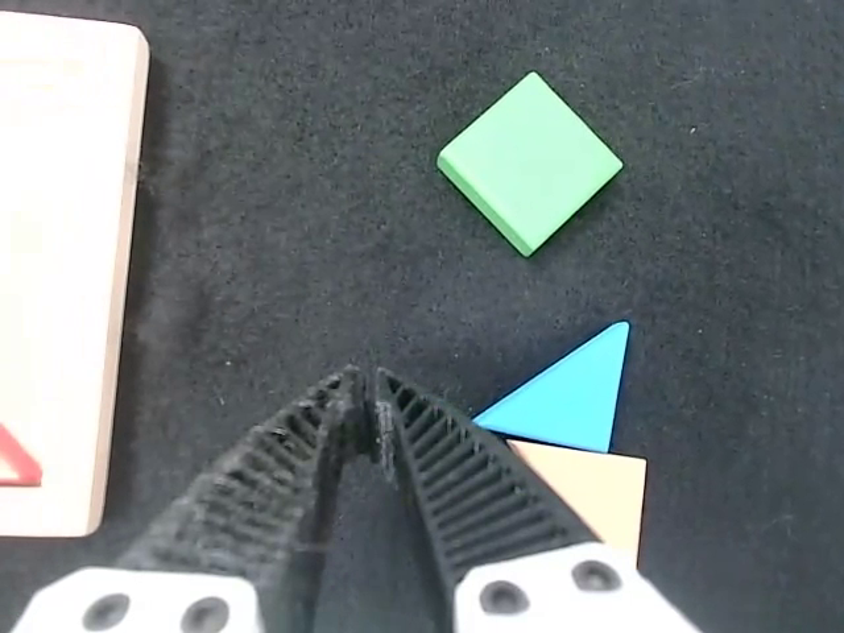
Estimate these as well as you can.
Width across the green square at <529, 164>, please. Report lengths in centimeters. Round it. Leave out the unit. 4
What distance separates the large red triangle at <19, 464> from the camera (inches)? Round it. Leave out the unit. 5
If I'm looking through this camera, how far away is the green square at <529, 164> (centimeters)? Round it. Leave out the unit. 16
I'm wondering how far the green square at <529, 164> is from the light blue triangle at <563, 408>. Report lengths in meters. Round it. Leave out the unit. 0.06
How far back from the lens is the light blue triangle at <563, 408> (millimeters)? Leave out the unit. 151
